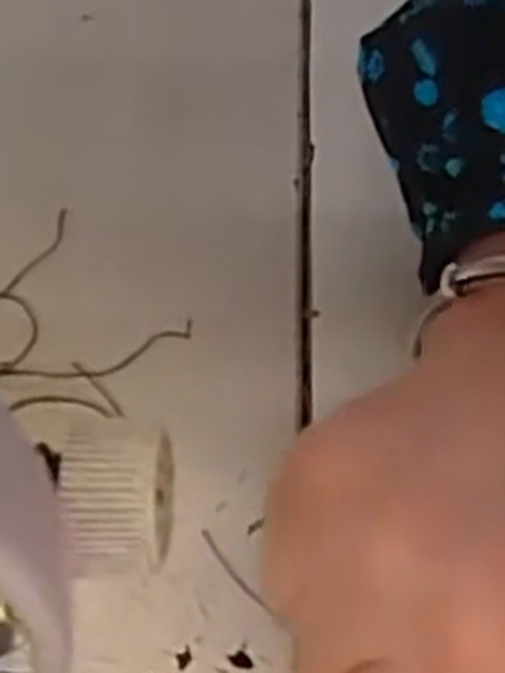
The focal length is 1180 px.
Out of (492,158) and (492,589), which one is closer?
(492,589)

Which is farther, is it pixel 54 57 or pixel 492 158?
pixel 54 57

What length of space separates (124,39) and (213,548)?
0.156 m

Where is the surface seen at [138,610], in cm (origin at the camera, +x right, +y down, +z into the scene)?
(-2.6, 6.1, 27.2)

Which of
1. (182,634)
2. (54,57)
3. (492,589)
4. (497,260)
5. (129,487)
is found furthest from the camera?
(54,57)

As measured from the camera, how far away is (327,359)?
0.296 metres

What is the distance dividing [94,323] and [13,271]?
2.7cm

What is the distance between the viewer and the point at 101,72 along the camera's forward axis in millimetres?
339

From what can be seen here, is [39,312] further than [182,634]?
Yes

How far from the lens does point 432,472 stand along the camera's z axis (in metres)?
0.209

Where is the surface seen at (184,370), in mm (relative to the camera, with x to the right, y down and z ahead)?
(-17, 8, 296)

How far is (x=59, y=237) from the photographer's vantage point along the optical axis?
12.30 inches

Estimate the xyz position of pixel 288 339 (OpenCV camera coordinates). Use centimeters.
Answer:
(0.9, 0.1, 29.8)

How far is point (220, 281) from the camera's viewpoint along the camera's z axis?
305 millimetres

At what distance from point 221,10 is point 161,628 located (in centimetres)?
18.3

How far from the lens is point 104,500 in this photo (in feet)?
0.479

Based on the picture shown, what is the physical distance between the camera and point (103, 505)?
0.146m

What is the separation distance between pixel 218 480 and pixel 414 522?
0.088 meters

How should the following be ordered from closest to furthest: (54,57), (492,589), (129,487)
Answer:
(129,487)
(492,589)
(54,57)

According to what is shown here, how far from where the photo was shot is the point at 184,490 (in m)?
0.280

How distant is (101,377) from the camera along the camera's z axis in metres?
0.295

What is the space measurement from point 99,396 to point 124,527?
0.147 m

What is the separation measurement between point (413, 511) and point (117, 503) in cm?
7.2
